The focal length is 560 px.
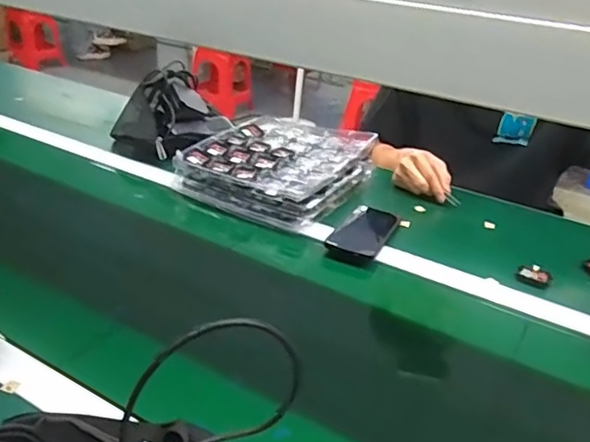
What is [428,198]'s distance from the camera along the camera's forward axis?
1.009 metres

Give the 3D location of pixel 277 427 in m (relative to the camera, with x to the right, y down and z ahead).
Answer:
(-0.016, 0.193, 0.524)

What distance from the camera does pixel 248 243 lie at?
2.927ft

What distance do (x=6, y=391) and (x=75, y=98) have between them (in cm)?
86.1

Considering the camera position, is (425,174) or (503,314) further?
(425,174)

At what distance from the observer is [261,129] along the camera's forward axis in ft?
3.576

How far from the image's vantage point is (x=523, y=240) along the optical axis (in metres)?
0.896

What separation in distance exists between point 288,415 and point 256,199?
0.428 metres

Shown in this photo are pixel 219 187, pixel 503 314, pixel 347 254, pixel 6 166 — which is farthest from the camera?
pixel 6 166

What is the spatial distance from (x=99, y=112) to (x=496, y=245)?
93.0 centimetres

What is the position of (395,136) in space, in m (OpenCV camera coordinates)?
(0.218, -0.184, 1.213)

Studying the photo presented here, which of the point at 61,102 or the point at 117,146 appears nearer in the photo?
the point at 117,146

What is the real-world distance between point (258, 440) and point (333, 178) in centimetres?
48.3

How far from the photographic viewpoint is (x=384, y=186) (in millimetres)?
1032

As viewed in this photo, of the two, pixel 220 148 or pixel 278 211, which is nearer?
pixel 278 211

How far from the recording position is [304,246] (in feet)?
2.967

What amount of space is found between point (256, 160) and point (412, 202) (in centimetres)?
28.7

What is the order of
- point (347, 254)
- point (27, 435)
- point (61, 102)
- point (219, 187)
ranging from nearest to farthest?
1. point (27, 435)
2. point (347, 254)
3. point (219, 187)
4. point (61, 102)

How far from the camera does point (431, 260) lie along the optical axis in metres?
0.822

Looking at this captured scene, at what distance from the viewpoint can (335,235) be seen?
2.705ft

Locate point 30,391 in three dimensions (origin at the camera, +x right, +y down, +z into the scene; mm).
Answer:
(-270, 174, 571)

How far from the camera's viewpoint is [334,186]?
0.912 m

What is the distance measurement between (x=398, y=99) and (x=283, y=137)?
0.900 ft
